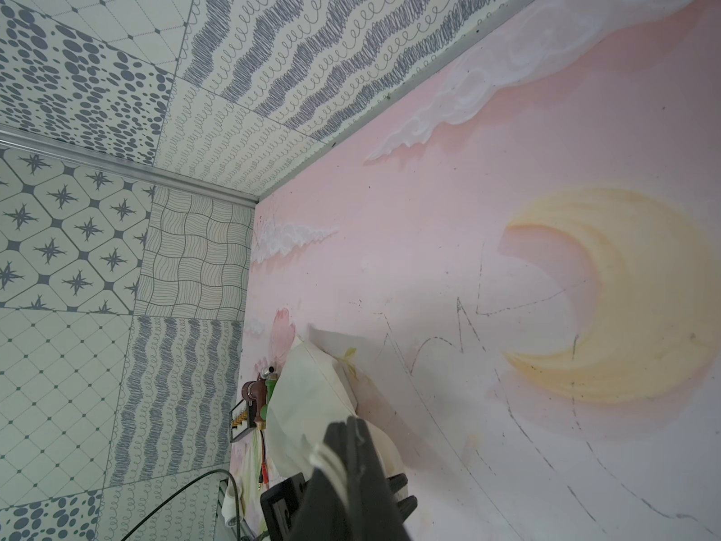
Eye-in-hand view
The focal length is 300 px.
**Which is farther away in this picture, the surface at (263, 350) or the surface at (369, 371)?**
the surface at (263, 350)

**Please tell me the depth of the surface at (125, 268) as seen from the camera. A rough figure will do. Write numbers in words.**
seventy centimetres

**What is the distance between the camera and the surface at (109, 411)? A rough figure will do. Write numbers in words.**
sixty-six centimetres

**Depth-wise, the surface at (367, 515) or the surface at (268, 460): which comes first?**
the surface at (367, 515)

**Where along the depth axis is the surface at (469, 435), counting from the camera? A rough figure will do. Write numbers in words.**
twenty-nine centimetres

**How far do you reckon the surface at (268, 460) is from the surface at (367, 515)? A rough figure will do. Write numbers in words.**
sixty-five centimetres

